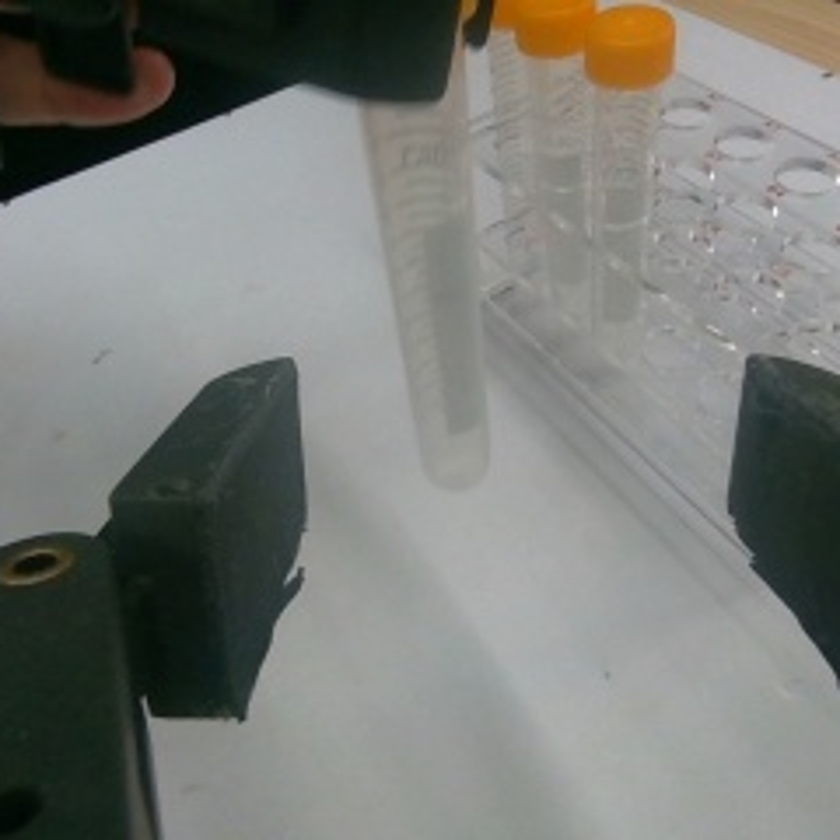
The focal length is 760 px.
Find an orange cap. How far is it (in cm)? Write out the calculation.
Pixel: (631, 57)
Endpoints: (586, 49), (673, 49)
Size in the image = 673 − 586 = 87 px
Real size ≈ 2.0 cm
Depth = focal length × real size / size in the image = 760 × 2.0 / 87 = 17.5 cm
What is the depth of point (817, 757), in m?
0.184
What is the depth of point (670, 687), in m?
0.199
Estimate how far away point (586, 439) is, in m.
0.253
